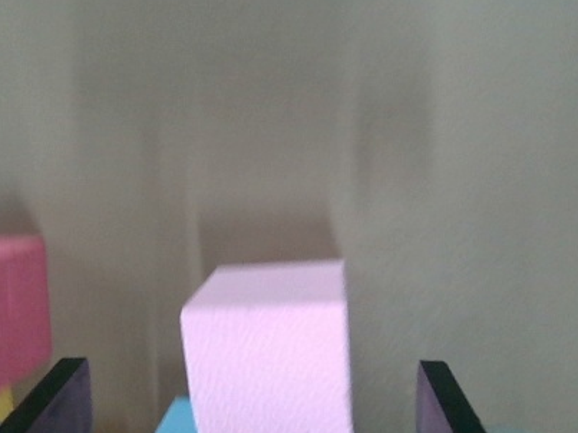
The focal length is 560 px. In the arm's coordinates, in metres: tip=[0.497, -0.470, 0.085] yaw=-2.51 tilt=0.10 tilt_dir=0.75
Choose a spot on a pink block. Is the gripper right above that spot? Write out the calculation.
Pink block: pixel (266, 362)
Spot straight below the gripper: (269, 345)
Offset right in the image ≈ -0.001 m
Offset up in the image ≈ -0.007 m
Image right, in the arm's axes = (cos(yaw), sin(yaw)) = (cos(-2.51), sin(-2.51)) = (-0.807, -0.590)
Image up, in the arm's axes = (-sin(yaw), cos(yaw)) = (0.590, -0.807)
Move = offset right · image right + offset up · image up = -0.001 · (-0.807, -0.590) + (-0.007) · (0.590, -0.807) = (-0.003, 0.006) m
Goal = tip + move = (0.497, -0.470) + (-0.003, 0.006) = (0.494, -0.464) m
Length of the move = √((-0.003)² + 0.006²) = 0.007 m
Lined up (within 0.02 m)? 0.007 < 0.02, so yes
